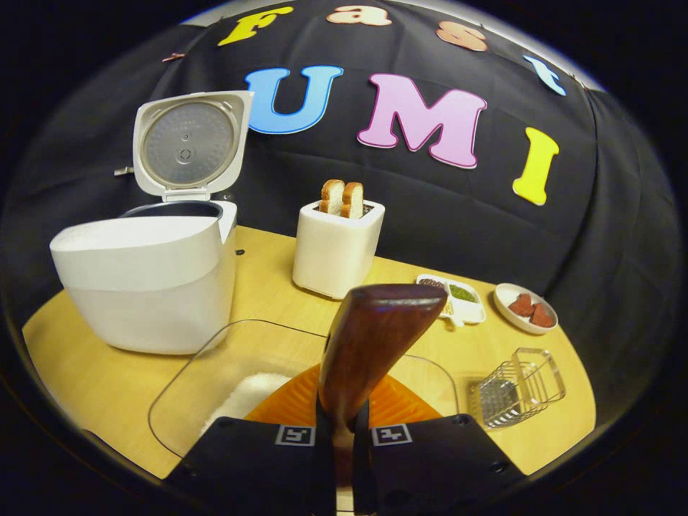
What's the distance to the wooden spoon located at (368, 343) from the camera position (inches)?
2.7 in.

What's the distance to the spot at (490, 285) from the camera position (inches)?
22.3 in.

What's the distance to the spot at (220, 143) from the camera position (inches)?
12.4 in.

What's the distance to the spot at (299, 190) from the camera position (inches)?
26.7 in.

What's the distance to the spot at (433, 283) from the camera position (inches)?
20.3 in.

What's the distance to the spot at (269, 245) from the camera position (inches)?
23.9 in.

